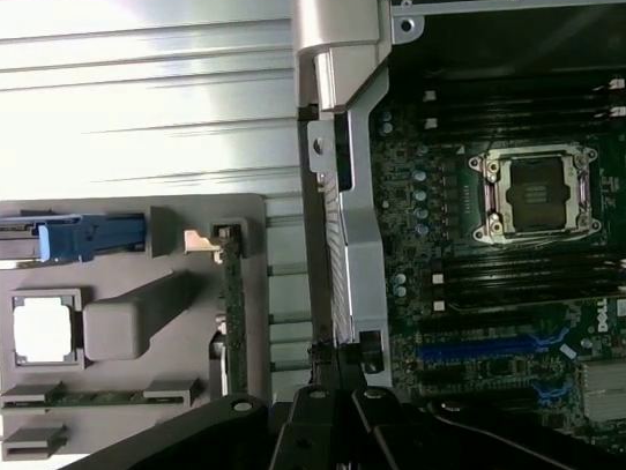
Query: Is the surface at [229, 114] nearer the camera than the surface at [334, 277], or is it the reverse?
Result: The surface at [334, 277].
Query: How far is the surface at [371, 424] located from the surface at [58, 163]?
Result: 14.2 inches.
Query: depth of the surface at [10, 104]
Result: 14.3 inches.
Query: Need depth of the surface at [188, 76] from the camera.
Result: 14.3 inches.
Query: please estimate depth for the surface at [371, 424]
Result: 3.8 inches.
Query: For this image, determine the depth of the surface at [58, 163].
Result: 14.4 inches.
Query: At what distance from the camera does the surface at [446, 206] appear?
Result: 13.7 inches.
